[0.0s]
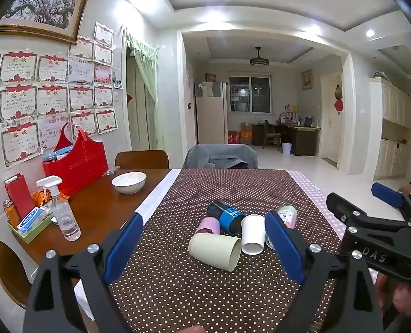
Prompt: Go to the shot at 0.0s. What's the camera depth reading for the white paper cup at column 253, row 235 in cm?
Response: The depth is 36.2 cm.

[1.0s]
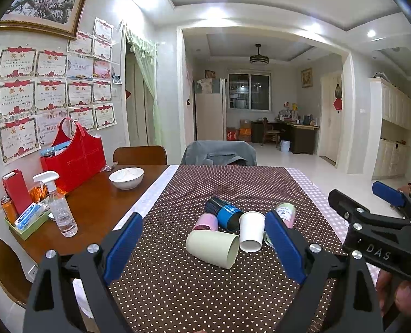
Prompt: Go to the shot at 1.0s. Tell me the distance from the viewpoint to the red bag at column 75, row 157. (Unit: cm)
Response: About 68.6 cm.

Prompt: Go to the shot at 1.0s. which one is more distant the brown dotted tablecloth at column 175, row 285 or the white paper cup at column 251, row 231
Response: The white paper cup is more distant.

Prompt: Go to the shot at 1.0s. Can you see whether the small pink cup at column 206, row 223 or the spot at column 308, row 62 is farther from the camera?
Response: The spot at column 308, row 62, by depth.

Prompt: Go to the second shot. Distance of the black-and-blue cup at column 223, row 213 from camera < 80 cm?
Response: Yes.

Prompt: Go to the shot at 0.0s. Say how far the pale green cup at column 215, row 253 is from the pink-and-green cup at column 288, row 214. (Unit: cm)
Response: Just about 22.7 cm.

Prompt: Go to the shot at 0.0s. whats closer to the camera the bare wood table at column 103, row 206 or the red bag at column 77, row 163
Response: The bare wood table, I think.

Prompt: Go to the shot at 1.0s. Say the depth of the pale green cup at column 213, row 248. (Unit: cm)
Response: 30.7 cm.

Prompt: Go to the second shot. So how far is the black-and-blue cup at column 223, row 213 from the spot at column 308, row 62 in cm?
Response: Close to 507.4 cm.

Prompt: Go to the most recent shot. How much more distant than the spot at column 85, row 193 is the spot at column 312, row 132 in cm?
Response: About 290.5 cm further away.

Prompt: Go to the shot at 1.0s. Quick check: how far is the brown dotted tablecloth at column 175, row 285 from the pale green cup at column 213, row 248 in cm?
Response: Estimated: 11.5 cm.

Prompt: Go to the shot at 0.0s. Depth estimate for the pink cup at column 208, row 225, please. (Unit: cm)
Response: About 40.2 cm from the camera.

